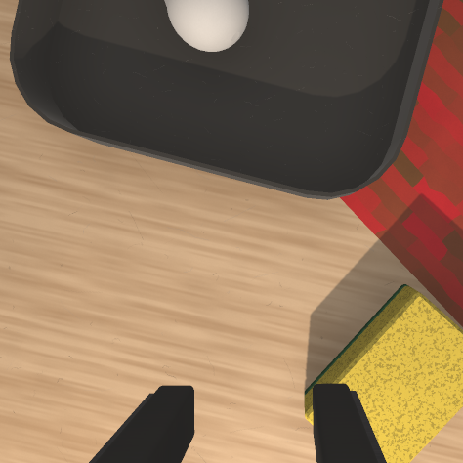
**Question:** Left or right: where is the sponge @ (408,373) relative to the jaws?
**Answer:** right

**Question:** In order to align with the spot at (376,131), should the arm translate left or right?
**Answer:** right

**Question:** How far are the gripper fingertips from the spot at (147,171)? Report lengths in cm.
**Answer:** 20.9

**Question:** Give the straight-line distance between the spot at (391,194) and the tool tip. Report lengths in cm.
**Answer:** 19.5

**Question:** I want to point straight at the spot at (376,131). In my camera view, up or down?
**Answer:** up

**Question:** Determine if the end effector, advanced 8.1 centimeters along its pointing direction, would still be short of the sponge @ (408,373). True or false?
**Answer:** true

